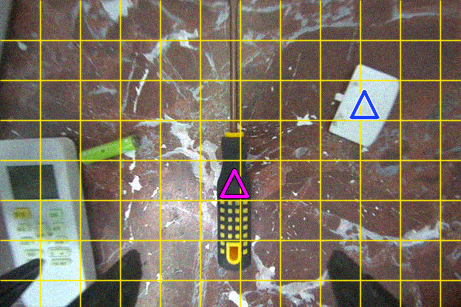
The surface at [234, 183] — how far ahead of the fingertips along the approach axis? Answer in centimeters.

5.0 centimetres.

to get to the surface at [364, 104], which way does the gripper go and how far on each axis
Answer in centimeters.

Right by 9.7 centimetres, up by 4.9 centimetres, forward by 7.7 centimetres.

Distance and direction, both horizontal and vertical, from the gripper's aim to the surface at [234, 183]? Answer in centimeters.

Right by 0.3 centimetres, up by 0.6 centimetres.

